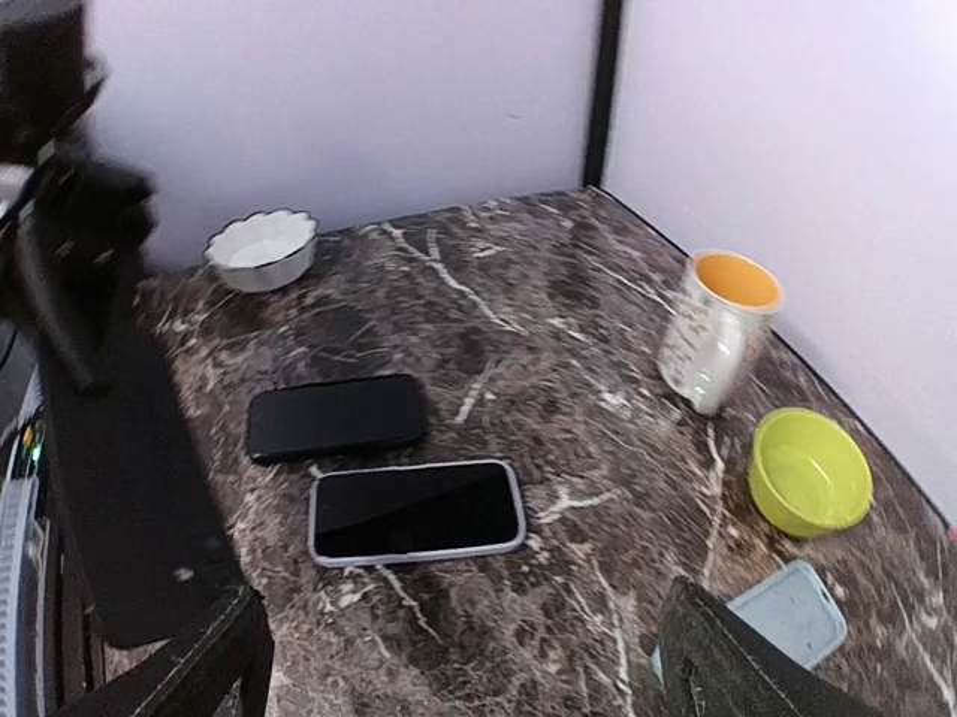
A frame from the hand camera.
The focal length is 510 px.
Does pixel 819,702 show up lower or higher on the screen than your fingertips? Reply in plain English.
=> Pixel 819,702 is lower in the picture.
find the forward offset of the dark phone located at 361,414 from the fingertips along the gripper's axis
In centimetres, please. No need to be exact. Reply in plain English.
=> For the fingertips to be even with the dark phone located at 361,414, the arm must advance 30 centimetres.
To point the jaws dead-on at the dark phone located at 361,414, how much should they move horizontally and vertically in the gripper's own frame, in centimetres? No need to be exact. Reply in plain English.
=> In the gripper's frame, pointing the fingers straight at the dark phone located at 361,414 calls for a shift of 9 centimetres to the left and 14 centimetres down.
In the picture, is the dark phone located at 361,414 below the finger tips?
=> No.
